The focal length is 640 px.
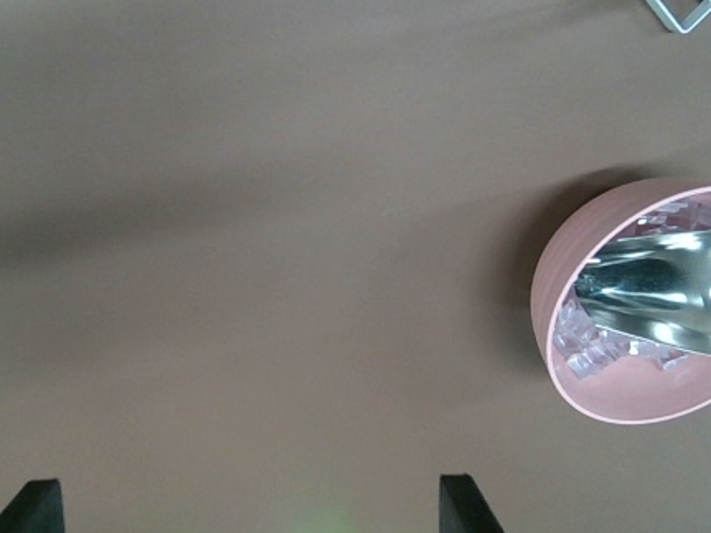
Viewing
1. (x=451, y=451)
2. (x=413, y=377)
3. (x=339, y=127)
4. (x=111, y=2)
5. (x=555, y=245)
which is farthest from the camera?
(x=451, y=451)

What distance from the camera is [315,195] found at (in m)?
0.473

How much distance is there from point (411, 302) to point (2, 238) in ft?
1.047

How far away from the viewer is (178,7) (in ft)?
1.290

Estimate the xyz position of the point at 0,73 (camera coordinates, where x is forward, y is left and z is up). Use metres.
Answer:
(0.386, 0.228, 0.124)

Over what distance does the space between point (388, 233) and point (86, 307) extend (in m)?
0.240

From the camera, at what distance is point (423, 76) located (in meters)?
0.449

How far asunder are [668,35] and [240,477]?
19.81 inches

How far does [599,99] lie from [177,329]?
1.201 feet

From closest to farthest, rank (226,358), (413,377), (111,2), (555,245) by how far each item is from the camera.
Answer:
(111,2) → (555,245) → (226,358) → (413,377)

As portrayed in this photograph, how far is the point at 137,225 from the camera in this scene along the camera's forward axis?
45.4cm

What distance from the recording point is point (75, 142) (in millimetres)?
417

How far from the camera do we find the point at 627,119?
0.499 m

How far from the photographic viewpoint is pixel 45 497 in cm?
13.3

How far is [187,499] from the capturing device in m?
0.586

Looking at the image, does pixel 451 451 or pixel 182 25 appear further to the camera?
pixel 451 451

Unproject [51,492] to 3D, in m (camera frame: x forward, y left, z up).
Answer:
(0.138, 0.068, -0.051)

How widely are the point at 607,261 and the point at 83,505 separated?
0.491 metres

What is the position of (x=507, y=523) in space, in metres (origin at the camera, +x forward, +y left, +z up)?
(0.694, -0.158, -0.271)

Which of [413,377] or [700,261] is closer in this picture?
[700,261]

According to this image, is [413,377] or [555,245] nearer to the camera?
[555,245]

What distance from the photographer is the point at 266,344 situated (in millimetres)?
525

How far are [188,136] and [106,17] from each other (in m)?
0.092
